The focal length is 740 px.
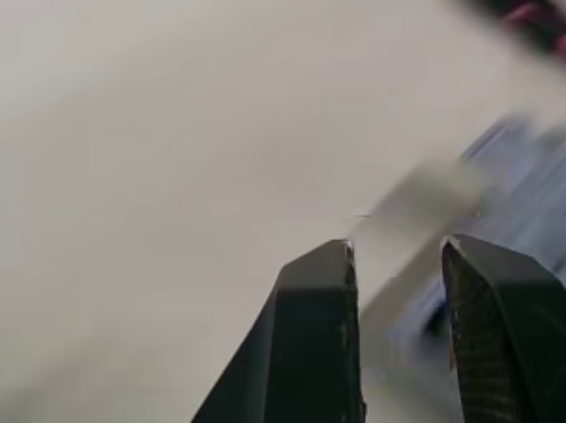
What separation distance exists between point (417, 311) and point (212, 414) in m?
0.14

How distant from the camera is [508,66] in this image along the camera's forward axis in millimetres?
361

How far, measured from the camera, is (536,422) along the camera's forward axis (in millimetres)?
63

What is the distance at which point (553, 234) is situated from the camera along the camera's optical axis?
0.24 m

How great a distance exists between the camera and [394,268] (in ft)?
0.72

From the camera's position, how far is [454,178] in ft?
0.86

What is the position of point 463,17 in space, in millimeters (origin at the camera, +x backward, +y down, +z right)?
(-402, -109, 102)

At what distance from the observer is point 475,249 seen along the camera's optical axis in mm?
92

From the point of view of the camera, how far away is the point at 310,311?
77mm

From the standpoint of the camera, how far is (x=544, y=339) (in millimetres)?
71

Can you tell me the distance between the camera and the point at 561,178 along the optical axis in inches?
10.56

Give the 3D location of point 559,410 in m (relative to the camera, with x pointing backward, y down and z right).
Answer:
(-0.064, 0.018, 0.025)

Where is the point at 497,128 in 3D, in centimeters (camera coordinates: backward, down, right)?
(-30.2, -3.5, 9.1)
